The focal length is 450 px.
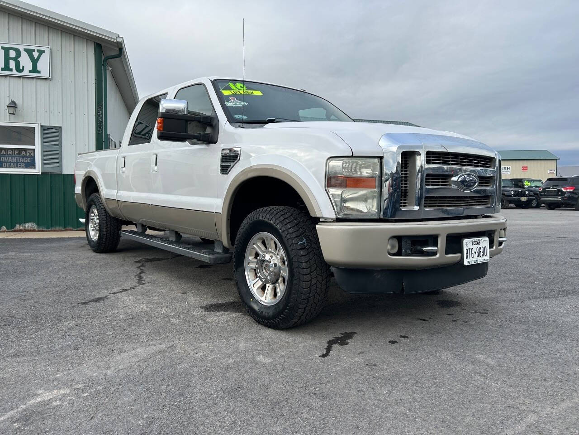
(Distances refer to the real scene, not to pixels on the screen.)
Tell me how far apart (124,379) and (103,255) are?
4.35 meters

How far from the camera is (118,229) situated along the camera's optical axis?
6.20 m

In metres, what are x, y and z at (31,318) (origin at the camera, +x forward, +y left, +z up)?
(3.35, 1.94, -0.76)

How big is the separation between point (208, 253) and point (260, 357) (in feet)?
4.66

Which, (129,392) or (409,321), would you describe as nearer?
(129,392)

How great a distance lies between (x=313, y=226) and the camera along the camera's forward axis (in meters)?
3.04

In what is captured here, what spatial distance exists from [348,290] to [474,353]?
84 cm

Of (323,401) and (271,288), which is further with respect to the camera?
(271,288)

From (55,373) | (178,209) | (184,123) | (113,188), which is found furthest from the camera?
(113,188)

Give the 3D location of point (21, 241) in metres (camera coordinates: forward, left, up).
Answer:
(7.83, 4.71, -0.43)

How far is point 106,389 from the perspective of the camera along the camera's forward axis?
223cm

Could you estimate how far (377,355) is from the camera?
267 cm

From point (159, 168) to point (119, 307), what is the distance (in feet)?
4.91

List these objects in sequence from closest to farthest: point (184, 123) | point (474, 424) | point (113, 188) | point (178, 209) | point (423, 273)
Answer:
1. point (474, 424)
2. point (423, 273)
3. point (184, 123)
4. point (178, 209)
5. point (113, 188)

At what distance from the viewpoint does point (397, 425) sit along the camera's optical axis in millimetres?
1903

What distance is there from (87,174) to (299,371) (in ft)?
17.2

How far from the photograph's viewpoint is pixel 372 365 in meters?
2.51

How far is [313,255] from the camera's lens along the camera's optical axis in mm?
2895

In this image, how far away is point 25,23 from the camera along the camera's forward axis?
9.21m

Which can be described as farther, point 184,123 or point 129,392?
point 184,123

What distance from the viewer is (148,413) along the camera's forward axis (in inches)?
78.9

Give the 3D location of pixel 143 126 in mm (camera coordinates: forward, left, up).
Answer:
(5219, 1714, 1068)

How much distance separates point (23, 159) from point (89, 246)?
3983 mm
